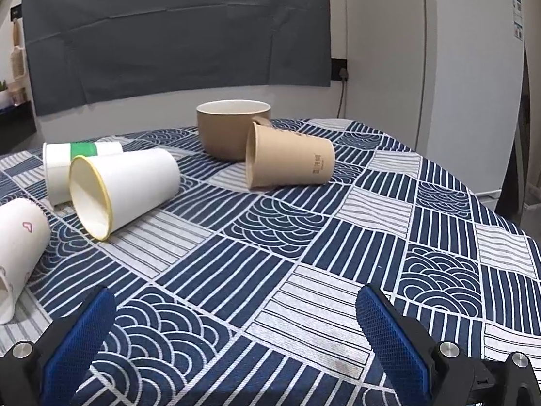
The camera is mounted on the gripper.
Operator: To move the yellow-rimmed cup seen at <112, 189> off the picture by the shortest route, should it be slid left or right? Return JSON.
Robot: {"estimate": "left"}
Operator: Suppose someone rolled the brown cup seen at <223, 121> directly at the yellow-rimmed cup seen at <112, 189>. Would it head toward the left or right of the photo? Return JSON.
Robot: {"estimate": "left"}
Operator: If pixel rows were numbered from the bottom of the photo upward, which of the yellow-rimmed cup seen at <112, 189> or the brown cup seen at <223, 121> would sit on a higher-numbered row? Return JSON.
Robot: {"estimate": "the brown cup"}
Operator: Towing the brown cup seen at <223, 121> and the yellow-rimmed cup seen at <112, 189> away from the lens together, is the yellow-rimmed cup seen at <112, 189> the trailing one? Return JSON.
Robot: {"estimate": "yes"}
